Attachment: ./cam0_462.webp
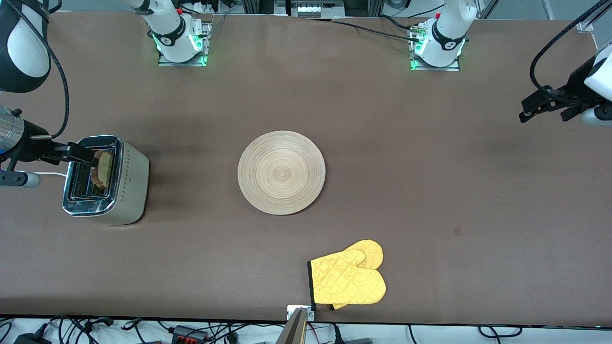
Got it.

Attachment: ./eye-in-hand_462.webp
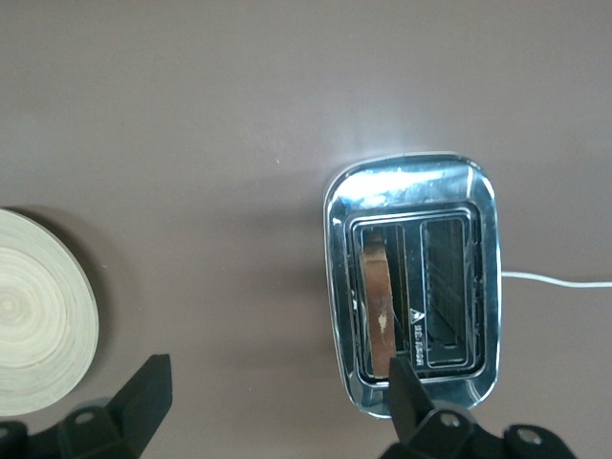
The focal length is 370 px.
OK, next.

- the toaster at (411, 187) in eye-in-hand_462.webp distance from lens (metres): 0.319
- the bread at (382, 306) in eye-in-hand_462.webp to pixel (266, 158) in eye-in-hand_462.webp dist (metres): 0.273
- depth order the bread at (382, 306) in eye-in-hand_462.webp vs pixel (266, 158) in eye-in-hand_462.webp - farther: pixel (266, 158) in eye-in-hand_462.webp
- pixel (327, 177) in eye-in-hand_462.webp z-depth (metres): 0.502
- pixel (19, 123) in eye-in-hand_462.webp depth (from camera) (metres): 0.505
